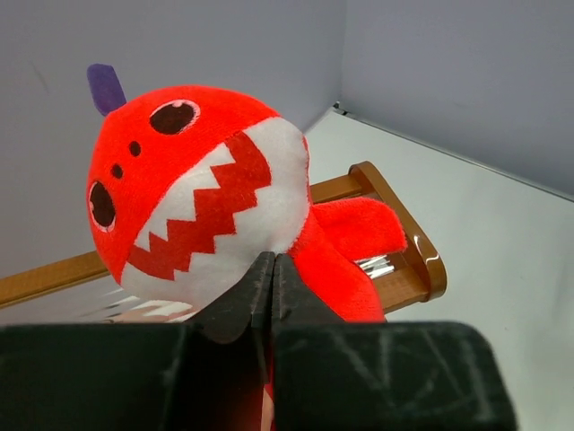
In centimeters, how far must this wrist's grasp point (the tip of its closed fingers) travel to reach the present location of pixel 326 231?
2.6

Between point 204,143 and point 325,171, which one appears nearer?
point 204,143

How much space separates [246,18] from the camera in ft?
1.556

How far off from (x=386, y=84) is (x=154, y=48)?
49.3cm

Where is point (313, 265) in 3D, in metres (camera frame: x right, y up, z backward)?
(0.010, -0.018, -0.142)

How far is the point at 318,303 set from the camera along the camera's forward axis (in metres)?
0.090

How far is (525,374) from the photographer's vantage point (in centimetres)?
43.5

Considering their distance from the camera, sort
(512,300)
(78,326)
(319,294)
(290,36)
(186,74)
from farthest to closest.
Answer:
(290,36), (512,300), (186,74), (319,294), (78,326)

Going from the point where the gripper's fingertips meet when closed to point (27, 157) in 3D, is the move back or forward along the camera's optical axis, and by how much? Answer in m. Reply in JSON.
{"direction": "forward", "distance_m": 0.180}

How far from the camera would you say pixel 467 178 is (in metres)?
0.642

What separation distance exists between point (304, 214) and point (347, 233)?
0.023m

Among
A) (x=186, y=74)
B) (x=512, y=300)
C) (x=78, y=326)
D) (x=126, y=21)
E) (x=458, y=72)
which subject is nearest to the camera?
(x=78, y=326)

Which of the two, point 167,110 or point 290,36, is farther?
point 290,36

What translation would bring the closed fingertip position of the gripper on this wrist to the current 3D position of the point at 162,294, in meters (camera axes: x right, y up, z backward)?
(-0.050, -0.016, -0.004)

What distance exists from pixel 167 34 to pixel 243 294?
0.391 meters

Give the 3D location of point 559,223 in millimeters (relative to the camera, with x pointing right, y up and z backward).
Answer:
(444, -4, -572)

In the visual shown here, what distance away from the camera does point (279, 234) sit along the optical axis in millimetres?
141

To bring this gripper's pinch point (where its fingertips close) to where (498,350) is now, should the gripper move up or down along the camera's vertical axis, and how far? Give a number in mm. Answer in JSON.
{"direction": "down", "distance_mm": 154}

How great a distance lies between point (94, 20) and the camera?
1.059ft

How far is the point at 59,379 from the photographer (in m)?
0.031

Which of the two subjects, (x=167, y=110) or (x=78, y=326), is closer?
(x=78, y=326)

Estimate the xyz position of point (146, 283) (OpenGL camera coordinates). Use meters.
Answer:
(-0.062, -0.027, -0.152)

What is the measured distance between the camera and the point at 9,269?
1.198ft

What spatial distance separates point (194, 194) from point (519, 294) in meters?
0.530

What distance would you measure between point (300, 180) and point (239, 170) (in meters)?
0.026

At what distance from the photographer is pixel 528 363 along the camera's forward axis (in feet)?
1.455

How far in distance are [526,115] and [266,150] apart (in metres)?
0.642
